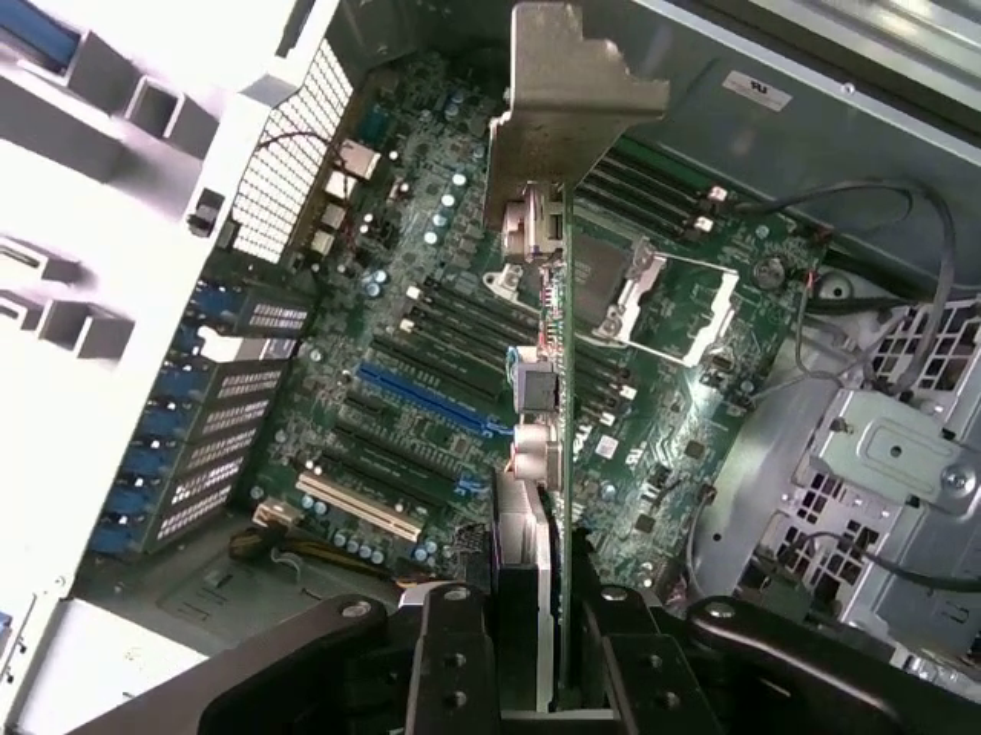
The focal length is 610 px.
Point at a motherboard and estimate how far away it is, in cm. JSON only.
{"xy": [390, 429], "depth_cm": 39.5}
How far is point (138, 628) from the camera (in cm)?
25.6
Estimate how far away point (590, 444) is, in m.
0.394
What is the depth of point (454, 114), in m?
0.381
